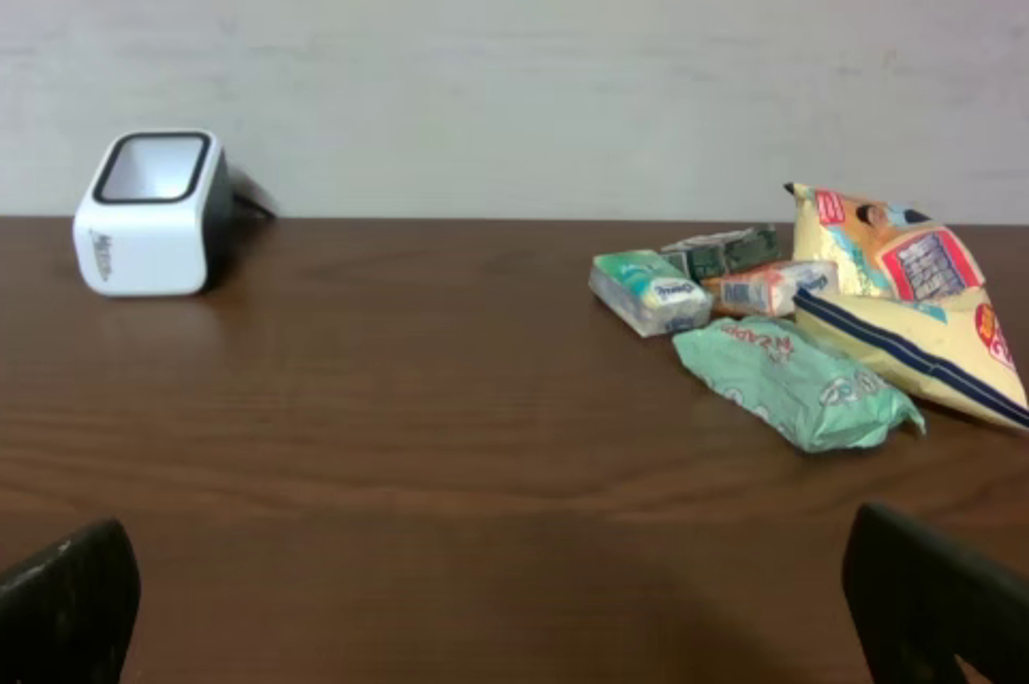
object length the green packet at (x=792, y=381): 10.4 centimeters
